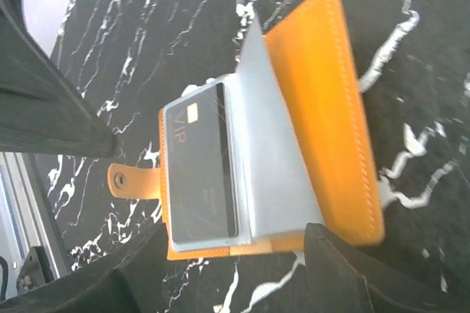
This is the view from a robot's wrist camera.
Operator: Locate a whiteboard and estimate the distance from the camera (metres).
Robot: whiteboard not found
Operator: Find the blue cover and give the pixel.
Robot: no blue cover in this image
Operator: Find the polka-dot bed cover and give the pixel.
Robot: not in this picture
